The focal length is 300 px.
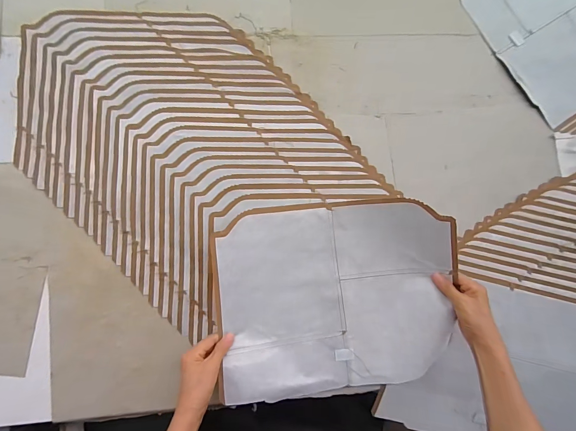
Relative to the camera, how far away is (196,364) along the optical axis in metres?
0.45

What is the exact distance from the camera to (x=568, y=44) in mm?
682

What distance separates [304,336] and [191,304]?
0.692 feet

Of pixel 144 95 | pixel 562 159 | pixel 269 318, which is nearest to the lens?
pixel 269 318

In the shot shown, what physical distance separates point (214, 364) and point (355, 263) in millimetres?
286

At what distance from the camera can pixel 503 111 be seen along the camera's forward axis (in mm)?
649

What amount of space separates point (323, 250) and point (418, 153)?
0.985ft

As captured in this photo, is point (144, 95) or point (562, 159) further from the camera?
point (562, 159)

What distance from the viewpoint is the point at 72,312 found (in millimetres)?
527

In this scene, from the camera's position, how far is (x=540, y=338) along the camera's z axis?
2.004ft

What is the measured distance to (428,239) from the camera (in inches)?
19.80

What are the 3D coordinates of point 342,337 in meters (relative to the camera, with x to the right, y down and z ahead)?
(0.097, 0.215, 0.531)

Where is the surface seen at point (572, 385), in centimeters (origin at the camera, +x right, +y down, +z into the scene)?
(57.0, 34.0, 60.1)

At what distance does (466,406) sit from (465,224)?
366 millimetres

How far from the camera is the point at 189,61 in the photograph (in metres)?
0.59

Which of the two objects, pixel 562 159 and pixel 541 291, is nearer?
pixel 541 291

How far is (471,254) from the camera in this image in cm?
60.8

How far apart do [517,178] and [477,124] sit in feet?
0.47

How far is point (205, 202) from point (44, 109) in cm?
35.4

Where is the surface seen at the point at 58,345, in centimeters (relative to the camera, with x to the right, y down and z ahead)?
(-39.7, 22.5, 51.8)

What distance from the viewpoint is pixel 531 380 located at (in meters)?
0.66

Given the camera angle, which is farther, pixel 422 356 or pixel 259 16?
pixel 259 16

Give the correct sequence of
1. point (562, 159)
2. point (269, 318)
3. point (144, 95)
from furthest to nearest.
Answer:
point (562, 159), point (144, 95), point (269, 318)
